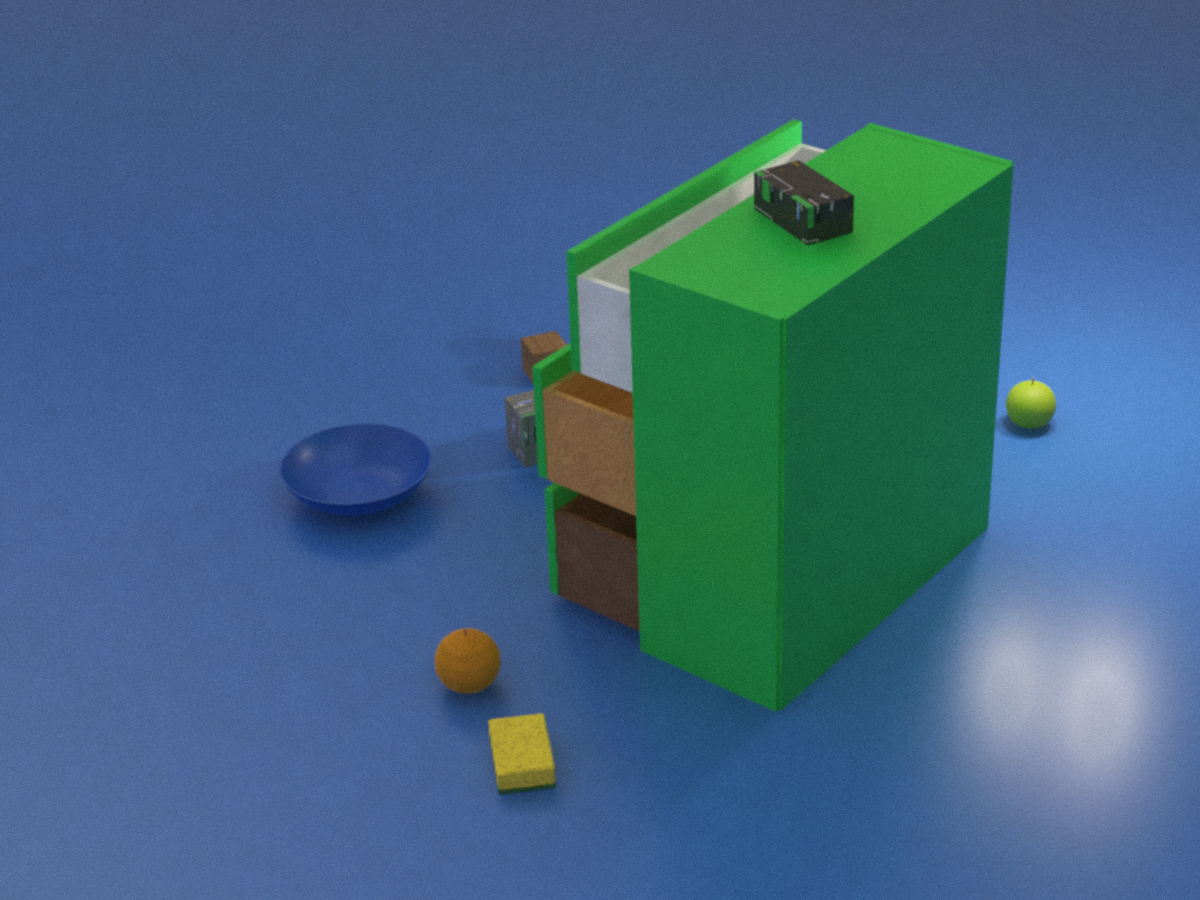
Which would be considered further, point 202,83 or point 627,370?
point 202,83

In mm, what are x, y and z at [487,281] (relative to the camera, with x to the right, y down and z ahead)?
(-169, -252, 3315)

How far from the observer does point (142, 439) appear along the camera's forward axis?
295.7 centimetres

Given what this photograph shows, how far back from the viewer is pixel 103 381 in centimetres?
309.5

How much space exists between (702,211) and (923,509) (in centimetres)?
42.9

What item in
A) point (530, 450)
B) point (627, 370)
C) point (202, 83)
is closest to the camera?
point (627, 370)

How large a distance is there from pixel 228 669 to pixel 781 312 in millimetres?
791

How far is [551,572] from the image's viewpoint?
101.94 inches

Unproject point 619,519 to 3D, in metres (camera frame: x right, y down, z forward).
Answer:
(0.023, 0.083, 2.640)

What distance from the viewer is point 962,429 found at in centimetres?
256.4

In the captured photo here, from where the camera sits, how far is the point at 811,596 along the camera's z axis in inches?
94.24

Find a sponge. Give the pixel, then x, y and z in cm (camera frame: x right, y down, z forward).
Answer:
[522,754], at (-8.2, 32.0, 232.7)

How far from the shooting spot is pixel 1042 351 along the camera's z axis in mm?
3078

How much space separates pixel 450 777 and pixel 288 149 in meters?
1.690

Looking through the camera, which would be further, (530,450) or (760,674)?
(530,450)

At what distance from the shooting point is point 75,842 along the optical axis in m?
2.277

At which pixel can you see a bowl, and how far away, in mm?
[355,468], 2867 mm

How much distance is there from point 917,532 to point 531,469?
1.814 ft

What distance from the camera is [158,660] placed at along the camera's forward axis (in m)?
2.538
